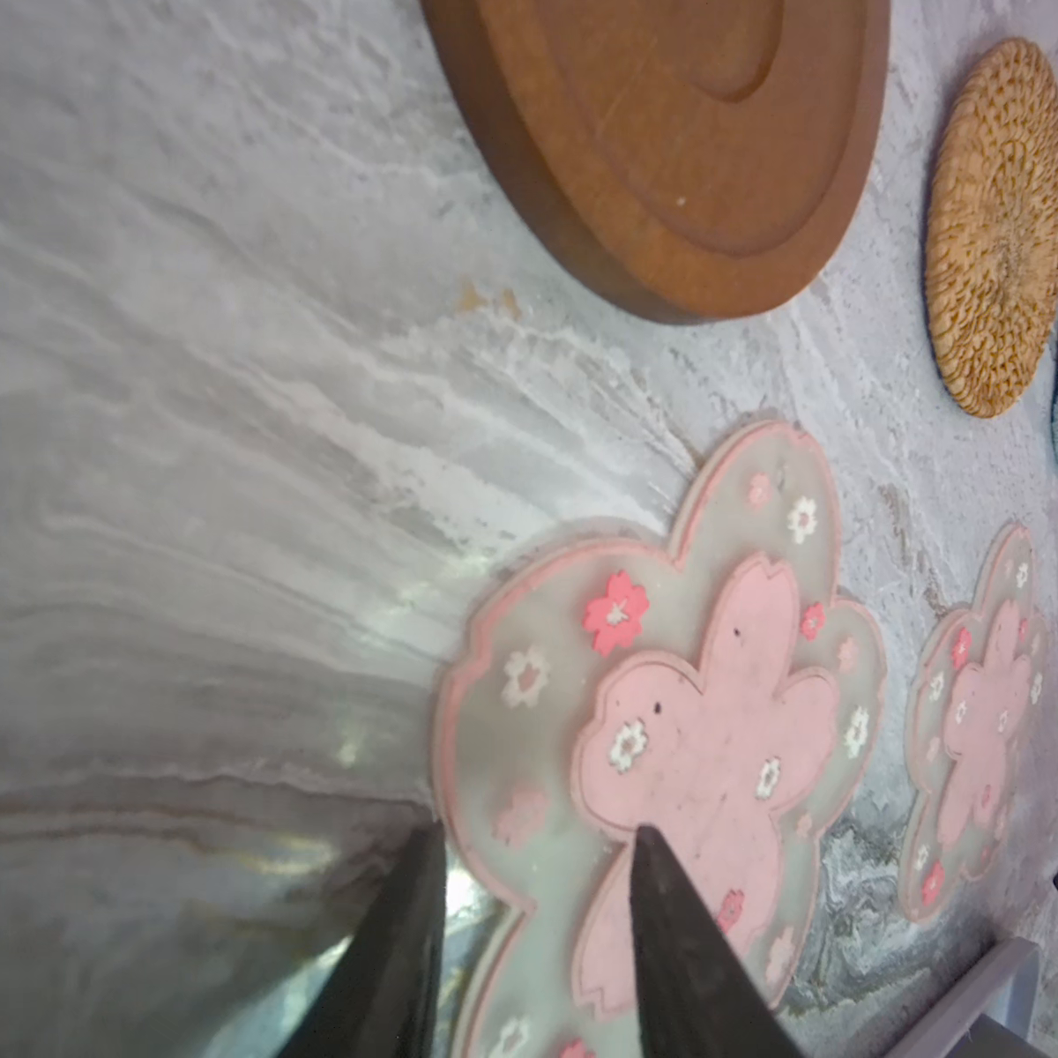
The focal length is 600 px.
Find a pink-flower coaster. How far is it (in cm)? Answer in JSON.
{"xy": [982, 670], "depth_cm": 24.0}
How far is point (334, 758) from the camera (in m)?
0.09
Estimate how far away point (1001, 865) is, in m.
0.30
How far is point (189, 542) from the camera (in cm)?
7.2
